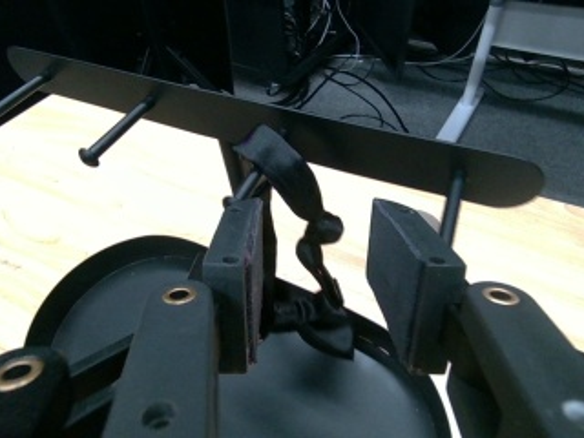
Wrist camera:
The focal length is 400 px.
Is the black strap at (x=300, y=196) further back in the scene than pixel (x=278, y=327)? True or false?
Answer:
false
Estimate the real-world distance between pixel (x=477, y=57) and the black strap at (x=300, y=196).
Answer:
about 149.9 cm
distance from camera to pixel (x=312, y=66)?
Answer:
about 166.3 cm
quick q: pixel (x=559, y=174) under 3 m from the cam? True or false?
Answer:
true
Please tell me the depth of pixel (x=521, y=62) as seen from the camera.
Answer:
about 173.3 cm
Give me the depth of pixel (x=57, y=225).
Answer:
about 39.1 cm
